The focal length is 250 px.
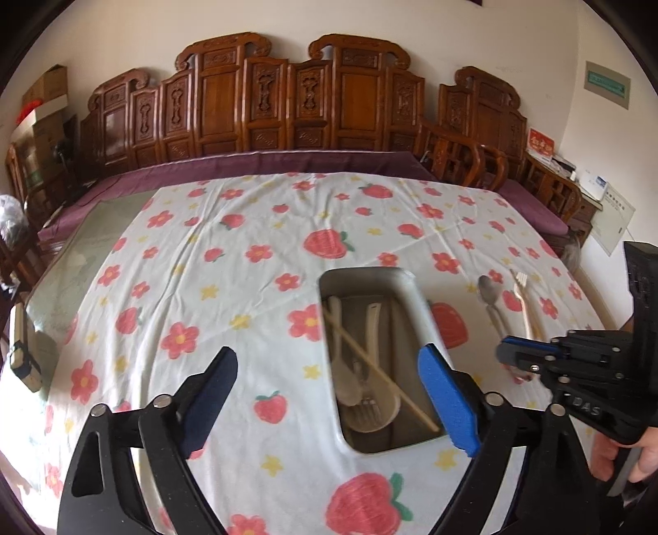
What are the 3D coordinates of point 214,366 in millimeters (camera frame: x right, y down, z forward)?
(-48, 36, 94)

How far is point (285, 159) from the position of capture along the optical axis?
3.277 feet

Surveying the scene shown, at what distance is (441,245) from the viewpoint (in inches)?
17.55

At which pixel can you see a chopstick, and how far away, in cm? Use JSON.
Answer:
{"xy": [387, 380], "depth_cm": 24.1}

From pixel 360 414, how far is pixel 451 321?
0.633 feet

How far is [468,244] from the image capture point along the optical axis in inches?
18.09

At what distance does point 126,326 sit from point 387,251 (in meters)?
0.433

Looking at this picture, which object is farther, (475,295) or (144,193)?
(144,193)

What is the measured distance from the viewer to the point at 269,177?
1.989 ft

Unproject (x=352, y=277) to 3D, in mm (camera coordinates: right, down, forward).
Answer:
(30, -3, 316)

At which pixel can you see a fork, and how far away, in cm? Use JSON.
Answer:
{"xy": [368, 405], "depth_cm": 22.5}

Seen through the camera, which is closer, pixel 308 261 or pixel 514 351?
pixel 514 351

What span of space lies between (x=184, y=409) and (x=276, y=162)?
41.73 inches

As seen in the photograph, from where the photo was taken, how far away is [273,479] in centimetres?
18.1

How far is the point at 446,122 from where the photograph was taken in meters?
1.088

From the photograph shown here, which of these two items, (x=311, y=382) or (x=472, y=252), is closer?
(x=311, y=382)

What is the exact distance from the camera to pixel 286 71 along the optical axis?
90.5 cm

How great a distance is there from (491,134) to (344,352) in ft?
5.224

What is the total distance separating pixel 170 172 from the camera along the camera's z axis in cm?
92.8
